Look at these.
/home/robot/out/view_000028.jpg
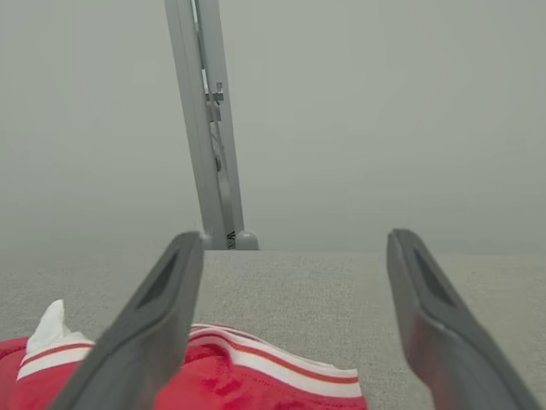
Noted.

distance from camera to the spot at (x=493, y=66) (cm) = 62.0
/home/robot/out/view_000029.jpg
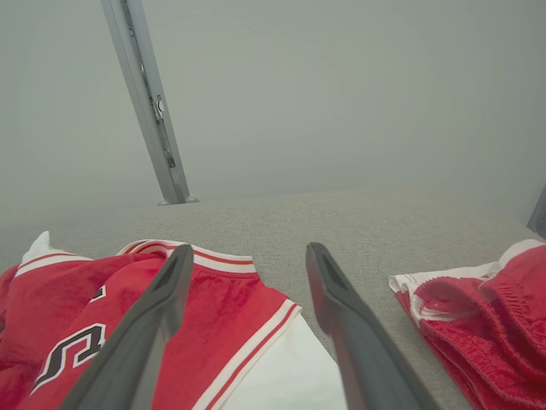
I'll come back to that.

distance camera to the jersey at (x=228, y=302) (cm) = 23.5
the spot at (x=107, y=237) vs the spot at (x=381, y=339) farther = spot at (x=107, y=237)
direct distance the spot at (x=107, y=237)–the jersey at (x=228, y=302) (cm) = 23.5
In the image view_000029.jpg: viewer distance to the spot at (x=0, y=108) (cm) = 60.4
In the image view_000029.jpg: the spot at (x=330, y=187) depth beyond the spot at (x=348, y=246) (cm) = 43.8
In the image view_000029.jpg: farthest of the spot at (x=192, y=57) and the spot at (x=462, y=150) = spot at (x=462, y=150)
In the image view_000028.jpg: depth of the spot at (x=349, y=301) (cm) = 39.6
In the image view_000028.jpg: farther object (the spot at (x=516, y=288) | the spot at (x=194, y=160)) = spot at (x=194, y=160)
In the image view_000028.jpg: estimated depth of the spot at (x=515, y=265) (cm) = 44.5
